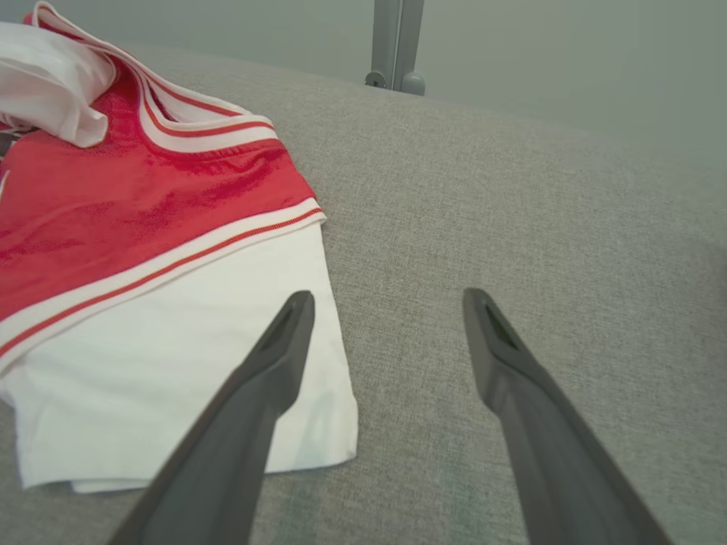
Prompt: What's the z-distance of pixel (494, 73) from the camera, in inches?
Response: 20.9 inches.

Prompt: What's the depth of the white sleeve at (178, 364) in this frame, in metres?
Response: 0.147 metres.

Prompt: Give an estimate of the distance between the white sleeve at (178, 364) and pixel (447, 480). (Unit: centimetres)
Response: 11.2 centimetres.

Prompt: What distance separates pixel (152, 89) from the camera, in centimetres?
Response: 22.8 centimetres.

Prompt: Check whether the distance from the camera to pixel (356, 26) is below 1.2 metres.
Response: Yep.

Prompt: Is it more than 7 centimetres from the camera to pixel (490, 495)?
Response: Yep.

